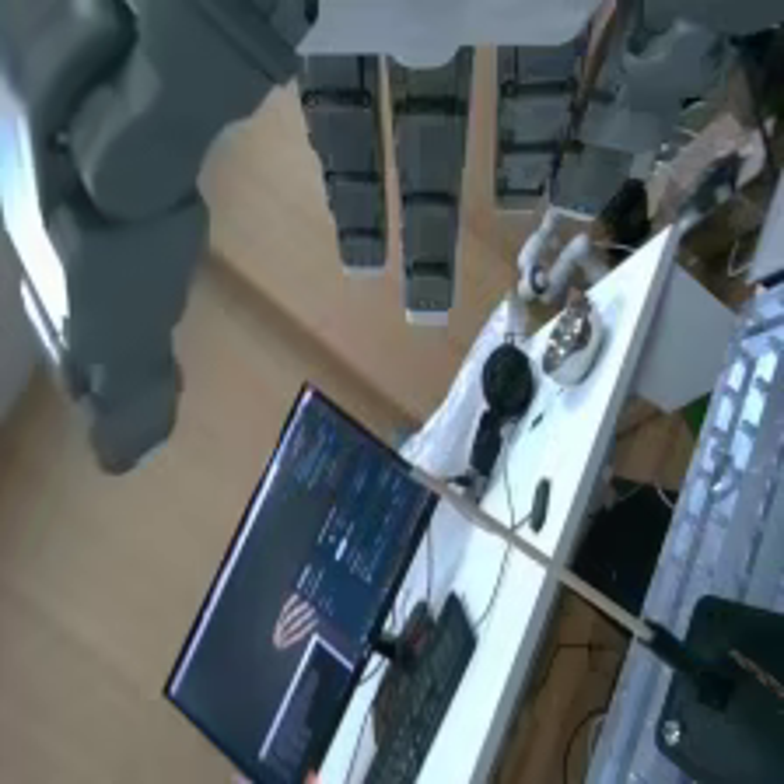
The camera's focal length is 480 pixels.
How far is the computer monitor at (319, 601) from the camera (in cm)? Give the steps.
True size ≈ 32.6 cm
Endpoints: (226, 559), (379, 629)
Size in pixels = sqrt((379 - 226)^2 + (629 - 559)^2) = 168 px
Depth = focal length * true size / size in pixels = 480 * 32.6 / 168 = 93.1 cm
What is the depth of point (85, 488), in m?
2.63
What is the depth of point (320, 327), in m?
2.65
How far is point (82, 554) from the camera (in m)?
2.59
